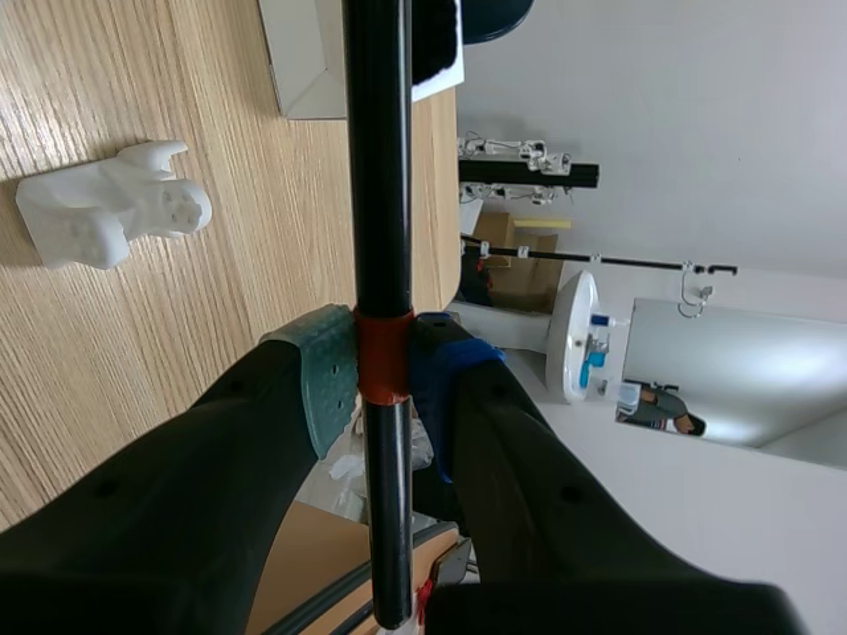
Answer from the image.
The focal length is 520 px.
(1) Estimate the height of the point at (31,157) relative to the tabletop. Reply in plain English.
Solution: Measured up from the tabletop, the point at (31,157) is at 0 millimetres.
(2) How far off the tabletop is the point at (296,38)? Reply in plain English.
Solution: The point at (296,38) is 25 millimetres above the tabletop.
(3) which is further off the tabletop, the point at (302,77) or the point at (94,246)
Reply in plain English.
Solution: Of the point at (302,77) and the point at (94,246), the point at (94,246) is higher.
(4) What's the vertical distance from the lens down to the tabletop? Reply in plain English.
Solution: The camera is 255 millimetres above the tabletop.
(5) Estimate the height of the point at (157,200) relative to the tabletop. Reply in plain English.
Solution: Measured up from the tabletop, the point at (157,200) is at 39 millimetres.
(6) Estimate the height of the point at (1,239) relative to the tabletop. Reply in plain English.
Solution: Measured up from the tabletop, the point at (1,239) is at 0 millimetres.
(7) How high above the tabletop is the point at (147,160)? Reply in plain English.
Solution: Measured up from the tabletop, the point at (147,160) is at 22 millimetres.
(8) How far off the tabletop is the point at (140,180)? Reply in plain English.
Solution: Measured up from the tabletop, the point at (140,180) is at 29 millimetres.
